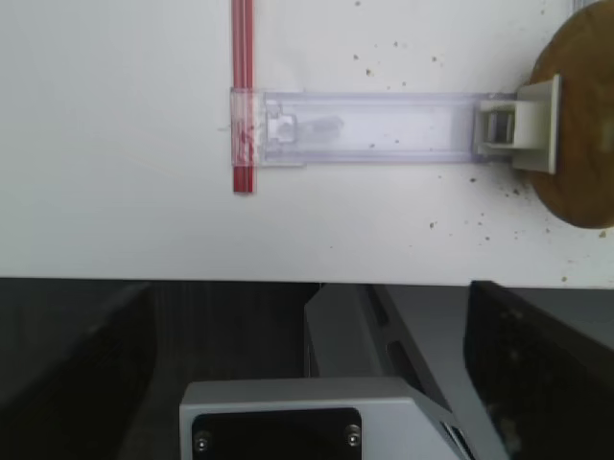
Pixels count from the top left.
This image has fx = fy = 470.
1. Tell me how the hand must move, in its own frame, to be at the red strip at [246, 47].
Left: 3.0 centimeters, up: 5.9 centimeters, forward: 14.4 centimeters
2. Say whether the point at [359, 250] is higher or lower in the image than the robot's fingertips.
Higher
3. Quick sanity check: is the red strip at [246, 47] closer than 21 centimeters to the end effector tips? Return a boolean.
True
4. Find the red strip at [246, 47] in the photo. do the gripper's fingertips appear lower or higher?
Lower
